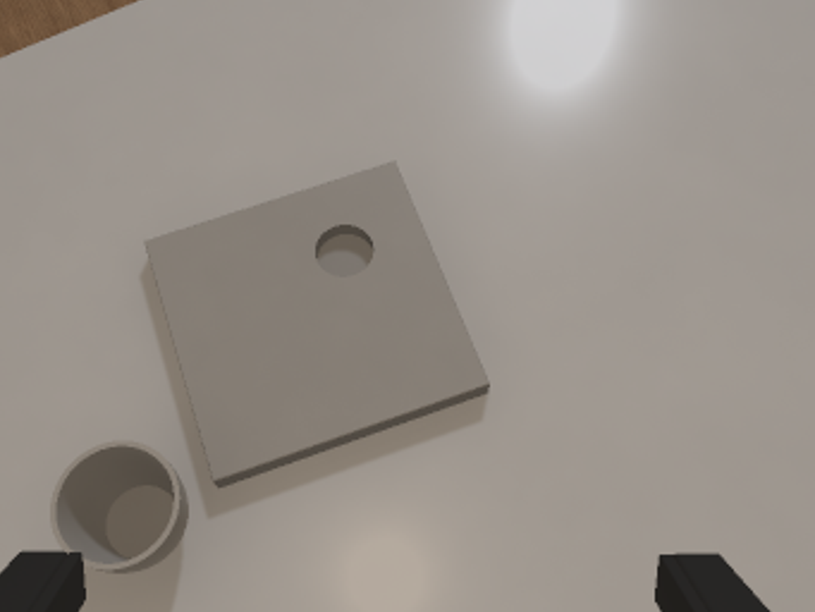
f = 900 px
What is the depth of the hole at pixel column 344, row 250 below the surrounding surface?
roughly 1 cm
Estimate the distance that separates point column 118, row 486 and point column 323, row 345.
roughly 11 cm
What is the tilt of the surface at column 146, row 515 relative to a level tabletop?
roughly 0 deg
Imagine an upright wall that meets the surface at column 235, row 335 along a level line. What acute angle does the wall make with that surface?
roughly 90 deg
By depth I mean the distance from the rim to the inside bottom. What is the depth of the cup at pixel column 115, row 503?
roughly 4 cm
